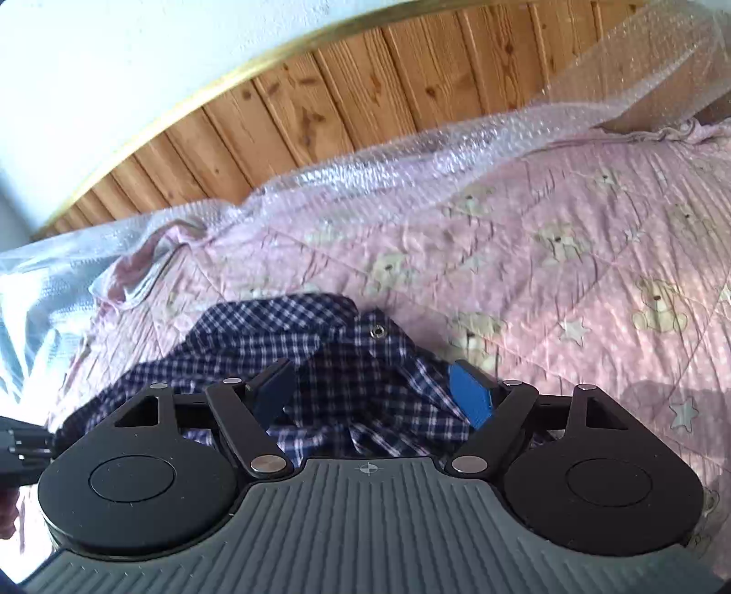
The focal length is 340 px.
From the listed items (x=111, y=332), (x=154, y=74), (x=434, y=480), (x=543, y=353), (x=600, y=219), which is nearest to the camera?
(x=434, y=480)

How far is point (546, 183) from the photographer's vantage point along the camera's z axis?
0.336m

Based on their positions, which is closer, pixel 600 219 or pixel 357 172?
pixel 600 219

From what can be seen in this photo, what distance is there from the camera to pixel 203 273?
45.2cm

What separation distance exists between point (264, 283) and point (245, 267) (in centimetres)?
5.7

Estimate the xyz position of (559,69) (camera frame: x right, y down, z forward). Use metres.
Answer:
(0.223, -0.274, 0.315)

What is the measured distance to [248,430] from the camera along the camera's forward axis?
70 mm

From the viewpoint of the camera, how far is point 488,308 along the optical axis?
0.881ft

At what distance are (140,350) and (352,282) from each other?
1.069 feet

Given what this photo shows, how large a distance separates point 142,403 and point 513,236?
1.025 ft

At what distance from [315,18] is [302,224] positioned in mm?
266

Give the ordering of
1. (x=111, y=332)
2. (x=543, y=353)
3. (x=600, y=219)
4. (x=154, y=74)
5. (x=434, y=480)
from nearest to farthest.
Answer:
(x=434, y=480)
(x=543, y=353)
(x=600, y=219)
(x=154, y=74)
(x=111, y=332)

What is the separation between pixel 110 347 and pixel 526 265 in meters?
0.593

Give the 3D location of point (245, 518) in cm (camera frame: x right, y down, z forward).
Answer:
(-2.1, 3.6, 4.4)

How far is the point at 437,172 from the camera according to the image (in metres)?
0.392

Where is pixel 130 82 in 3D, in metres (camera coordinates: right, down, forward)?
(-0.378, -0.323, 0.352)

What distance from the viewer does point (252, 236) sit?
1.511ft

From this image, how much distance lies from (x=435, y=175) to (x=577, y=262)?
20.0cm

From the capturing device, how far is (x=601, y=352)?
0.215 meters

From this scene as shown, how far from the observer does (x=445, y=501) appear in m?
0.050

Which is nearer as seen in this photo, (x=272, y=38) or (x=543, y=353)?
(x=543, y=353)

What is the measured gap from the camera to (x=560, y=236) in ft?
0.941

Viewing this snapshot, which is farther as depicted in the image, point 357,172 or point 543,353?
point 357,172
